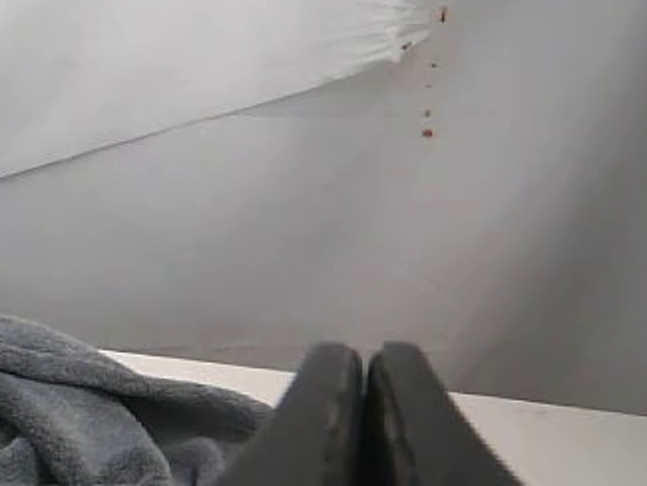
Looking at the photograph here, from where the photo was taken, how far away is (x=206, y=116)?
3.148 feet

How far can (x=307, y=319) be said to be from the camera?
1.024m

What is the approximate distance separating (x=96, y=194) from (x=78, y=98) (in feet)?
0.313

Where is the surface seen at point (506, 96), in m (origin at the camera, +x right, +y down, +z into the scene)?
(0.182, -0.145, 0.962)

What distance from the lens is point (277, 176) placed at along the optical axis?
38.54 inches

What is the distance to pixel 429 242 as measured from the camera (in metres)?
1.001

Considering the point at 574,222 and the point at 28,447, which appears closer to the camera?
the point at 28,447

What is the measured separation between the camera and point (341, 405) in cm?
9.9

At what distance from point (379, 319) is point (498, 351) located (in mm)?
131

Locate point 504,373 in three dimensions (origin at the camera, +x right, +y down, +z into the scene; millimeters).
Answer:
(191, 137, 1040)

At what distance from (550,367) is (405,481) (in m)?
0.987

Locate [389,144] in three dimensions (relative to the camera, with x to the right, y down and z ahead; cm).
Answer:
(6.6, -9.8, 97.3)

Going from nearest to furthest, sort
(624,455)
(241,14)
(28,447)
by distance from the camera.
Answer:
(28,447) < (624,455) < (241,14)

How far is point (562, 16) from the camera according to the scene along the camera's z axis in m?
0.940

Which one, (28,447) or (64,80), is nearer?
(28,447)

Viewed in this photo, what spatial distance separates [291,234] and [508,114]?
0.816 feet

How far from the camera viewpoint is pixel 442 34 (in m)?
0.944

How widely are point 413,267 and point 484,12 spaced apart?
0.266 metres

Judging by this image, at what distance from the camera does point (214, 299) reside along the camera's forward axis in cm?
101.3

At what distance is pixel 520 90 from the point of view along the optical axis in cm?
96.0

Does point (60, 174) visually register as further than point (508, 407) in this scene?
Yes

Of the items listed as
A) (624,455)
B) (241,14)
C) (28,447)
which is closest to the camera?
(28,447)

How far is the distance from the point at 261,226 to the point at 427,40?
248 millimetres
